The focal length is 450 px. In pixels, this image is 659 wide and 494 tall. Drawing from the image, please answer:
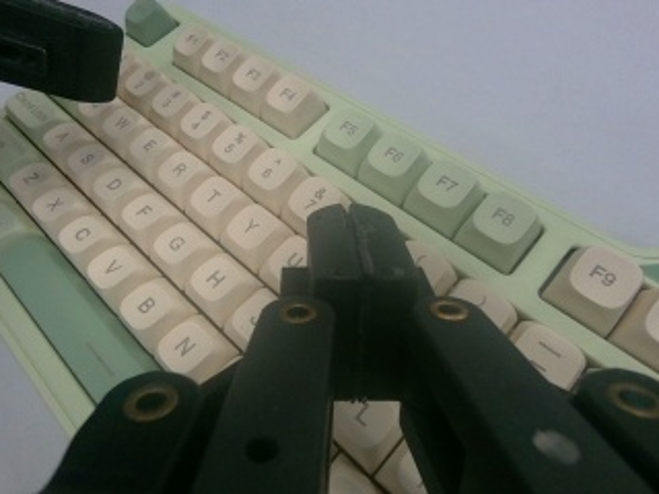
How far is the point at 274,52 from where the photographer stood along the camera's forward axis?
0.24 meters

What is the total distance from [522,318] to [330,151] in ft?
0.26

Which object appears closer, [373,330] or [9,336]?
[373,330]

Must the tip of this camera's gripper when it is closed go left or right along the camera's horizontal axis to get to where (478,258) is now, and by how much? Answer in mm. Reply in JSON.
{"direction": "right", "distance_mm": 38}

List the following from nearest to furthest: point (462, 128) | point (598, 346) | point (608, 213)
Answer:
point (598, 346), point (608, 213), point (462, 128)

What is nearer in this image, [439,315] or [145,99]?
[439,315]

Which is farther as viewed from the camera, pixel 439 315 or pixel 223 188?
pixel 223 188

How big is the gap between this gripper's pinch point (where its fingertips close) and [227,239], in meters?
0.05

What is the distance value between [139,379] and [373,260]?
43 mm

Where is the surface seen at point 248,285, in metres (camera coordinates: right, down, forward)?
(-0.024, 0.011, 0.129)

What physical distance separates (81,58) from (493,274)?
0.14 meters

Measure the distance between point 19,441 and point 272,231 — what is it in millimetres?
105

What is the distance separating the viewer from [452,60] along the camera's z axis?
0.22m

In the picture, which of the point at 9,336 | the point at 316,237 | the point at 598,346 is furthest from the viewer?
the point at 9,336

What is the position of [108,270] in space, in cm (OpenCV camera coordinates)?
(-6.8, 0.7, 13.5)

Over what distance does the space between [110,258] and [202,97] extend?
76mm

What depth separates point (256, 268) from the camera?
0.441ft

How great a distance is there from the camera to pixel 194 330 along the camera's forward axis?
12.3 centimetres

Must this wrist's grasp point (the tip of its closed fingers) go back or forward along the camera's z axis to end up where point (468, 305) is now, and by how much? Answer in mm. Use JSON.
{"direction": "back", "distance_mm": 37}

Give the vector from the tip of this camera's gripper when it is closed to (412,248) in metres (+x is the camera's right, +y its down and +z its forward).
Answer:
(0.018, -0.006, 0.013)

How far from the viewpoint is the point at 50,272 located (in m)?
0.14

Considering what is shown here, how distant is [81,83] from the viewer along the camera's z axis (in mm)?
132

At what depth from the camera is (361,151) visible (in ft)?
0.48

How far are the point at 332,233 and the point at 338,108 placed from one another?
88 mm

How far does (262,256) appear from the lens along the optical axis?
13.4cm

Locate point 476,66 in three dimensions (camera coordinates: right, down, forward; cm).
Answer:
(7.2, -8.8, 22.0)

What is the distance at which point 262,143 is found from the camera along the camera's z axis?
153 mm
